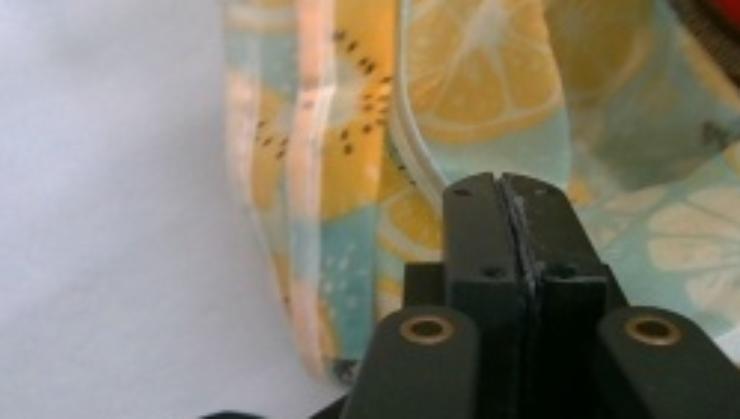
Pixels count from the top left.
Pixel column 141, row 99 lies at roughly 18 cm from the camera.
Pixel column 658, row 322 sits 7 cm from the camera.
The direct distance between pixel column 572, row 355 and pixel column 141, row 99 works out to 14 cm.
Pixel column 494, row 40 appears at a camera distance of 15 cm.
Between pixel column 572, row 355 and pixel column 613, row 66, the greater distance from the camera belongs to pixel column 613, row 66.
